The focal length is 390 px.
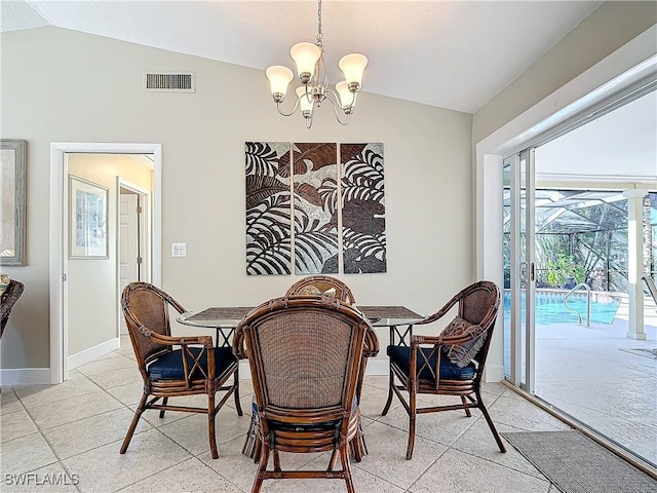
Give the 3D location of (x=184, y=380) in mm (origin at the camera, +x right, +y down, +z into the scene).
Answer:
(-800, 743, 2189)

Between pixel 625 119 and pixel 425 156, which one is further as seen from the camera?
pixel 425 156

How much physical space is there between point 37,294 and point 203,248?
4.84 feet

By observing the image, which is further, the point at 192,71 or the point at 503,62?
the point at 192,71

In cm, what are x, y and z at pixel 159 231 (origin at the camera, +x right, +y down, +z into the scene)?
(-150, -13, 351)

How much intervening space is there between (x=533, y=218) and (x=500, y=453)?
5.90 ft

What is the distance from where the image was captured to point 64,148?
3453 mm

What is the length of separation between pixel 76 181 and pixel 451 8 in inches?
149

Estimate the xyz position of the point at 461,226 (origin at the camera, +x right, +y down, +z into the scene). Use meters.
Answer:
(1.26, -0.19, 3.74)

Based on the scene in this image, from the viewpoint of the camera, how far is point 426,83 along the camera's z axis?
3.35 metres

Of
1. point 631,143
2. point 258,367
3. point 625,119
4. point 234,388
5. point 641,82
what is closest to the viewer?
point 258,367

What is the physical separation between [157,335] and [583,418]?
9.22 feet

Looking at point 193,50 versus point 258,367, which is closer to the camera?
point 258,367

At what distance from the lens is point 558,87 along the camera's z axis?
2.45 m

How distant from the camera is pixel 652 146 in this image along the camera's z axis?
3674 millimetres

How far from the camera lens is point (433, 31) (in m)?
2.64

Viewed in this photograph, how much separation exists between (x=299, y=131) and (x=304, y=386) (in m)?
2.61

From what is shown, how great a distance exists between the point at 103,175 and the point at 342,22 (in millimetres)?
3342

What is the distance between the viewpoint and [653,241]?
114 inches

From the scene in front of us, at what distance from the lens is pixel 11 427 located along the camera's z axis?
2553mm

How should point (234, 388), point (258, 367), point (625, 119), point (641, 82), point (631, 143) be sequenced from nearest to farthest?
point (258, 367), point (641, 82), point (234, 388), point (625, 119), point (631, 143)

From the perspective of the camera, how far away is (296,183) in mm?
3615

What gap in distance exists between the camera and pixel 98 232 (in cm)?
447
